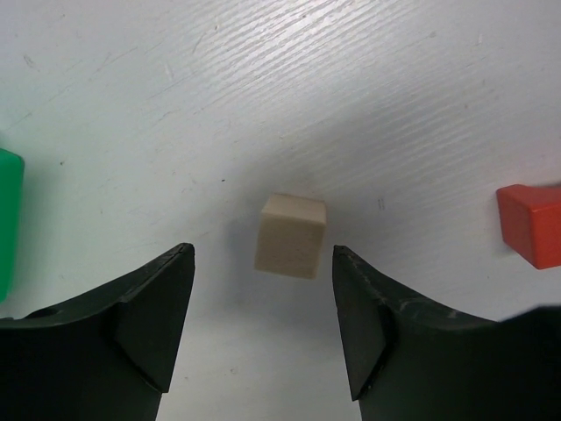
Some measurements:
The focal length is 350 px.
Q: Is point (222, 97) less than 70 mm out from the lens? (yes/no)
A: no
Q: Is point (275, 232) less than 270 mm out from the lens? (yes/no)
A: yes
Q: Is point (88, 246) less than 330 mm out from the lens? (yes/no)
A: yes
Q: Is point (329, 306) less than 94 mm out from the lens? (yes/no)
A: no
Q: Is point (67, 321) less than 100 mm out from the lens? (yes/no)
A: yes
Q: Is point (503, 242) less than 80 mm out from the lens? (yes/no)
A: no
